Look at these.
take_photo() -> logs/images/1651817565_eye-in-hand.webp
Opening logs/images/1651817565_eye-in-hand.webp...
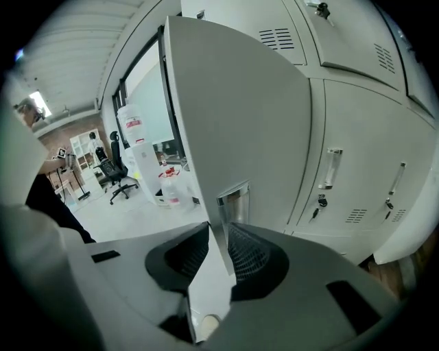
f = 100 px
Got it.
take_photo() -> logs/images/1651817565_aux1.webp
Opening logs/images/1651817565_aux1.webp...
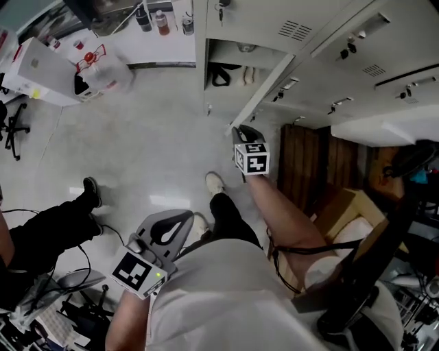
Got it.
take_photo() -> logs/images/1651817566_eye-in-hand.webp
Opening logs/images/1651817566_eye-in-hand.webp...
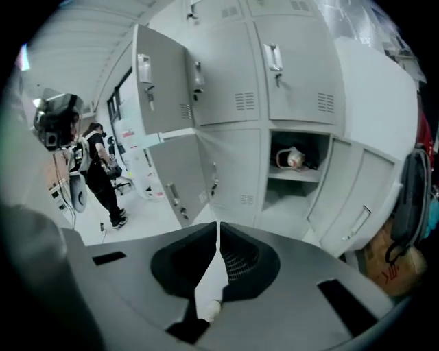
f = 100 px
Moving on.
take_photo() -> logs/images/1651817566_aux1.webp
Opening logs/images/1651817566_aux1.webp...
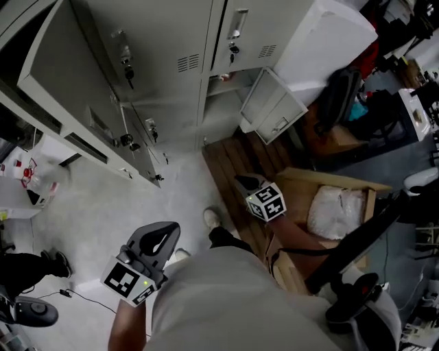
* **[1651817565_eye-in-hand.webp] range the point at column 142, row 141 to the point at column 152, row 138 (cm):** 76.5
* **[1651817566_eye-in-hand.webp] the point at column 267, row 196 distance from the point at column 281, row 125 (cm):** 44.7
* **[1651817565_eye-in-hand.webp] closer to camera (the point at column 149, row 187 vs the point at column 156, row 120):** point at column 149, row 187
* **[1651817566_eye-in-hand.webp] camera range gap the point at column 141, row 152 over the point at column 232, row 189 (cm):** 86.9
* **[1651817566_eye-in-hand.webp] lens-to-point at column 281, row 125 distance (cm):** 31.8
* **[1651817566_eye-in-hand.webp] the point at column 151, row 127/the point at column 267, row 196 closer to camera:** point at column 151, row 127
